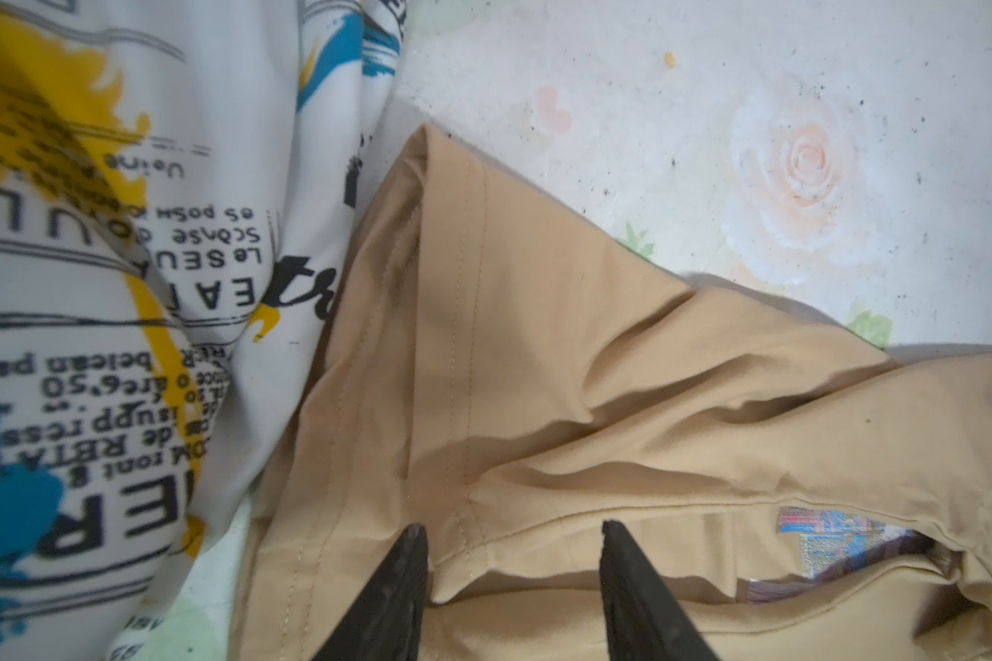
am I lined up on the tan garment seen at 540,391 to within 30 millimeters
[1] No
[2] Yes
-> 2
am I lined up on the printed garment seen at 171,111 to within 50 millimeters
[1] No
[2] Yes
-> 1
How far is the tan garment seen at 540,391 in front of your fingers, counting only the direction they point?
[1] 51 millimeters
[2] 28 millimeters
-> 1
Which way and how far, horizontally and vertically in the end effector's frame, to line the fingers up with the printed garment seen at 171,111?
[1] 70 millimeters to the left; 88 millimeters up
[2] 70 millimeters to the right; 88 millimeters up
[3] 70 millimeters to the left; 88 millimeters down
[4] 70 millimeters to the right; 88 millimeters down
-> 1
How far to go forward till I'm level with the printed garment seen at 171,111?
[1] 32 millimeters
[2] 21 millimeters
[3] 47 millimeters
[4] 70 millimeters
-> 1
